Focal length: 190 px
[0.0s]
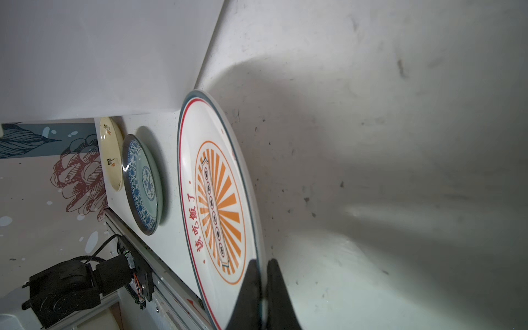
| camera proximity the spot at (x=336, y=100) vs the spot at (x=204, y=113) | the spot at (x=336, y=100) |
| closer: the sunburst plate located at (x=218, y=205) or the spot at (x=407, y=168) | the spot at (x=407, y=168) |
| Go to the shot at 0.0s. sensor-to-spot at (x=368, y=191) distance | 0.096 m |
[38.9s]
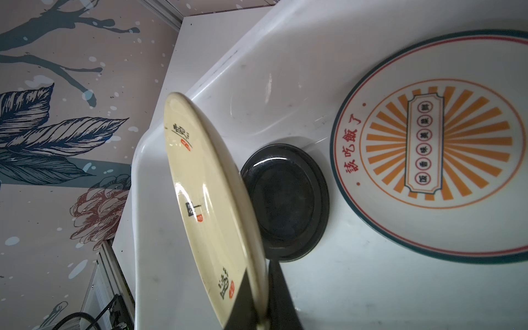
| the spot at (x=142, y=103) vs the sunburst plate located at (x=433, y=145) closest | the sunburst plate located at (x=433, y=145) |
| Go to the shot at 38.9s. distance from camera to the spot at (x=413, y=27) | 0.166 m |
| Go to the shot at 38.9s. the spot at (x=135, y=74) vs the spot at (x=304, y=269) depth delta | 0.308 m |
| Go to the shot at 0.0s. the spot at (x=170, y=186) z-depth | 0.256 m |
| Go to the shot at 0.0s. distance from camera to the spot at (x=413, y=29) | 0.075 m |
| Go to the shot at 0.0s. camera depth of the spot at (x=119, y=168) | 0.408 m |
